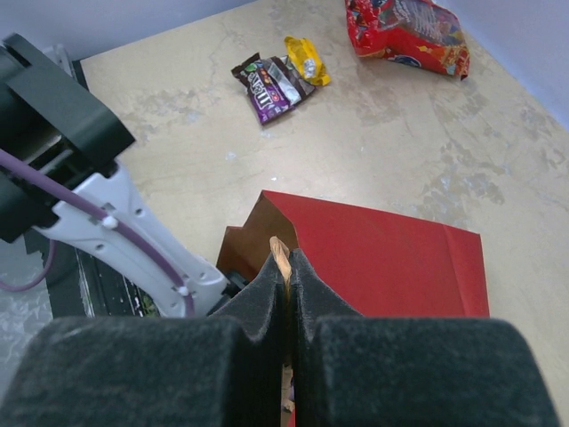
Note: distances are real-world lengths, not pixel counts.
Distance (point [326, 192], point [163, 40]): 46 cm.
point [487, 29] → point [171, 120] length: 61 cm.
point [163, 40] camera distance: 68 cm.
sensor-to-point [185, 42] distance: 67 cm.
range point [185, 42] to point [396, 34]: 40 cm.
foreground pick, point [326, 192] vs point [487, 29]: Point [326, 192].
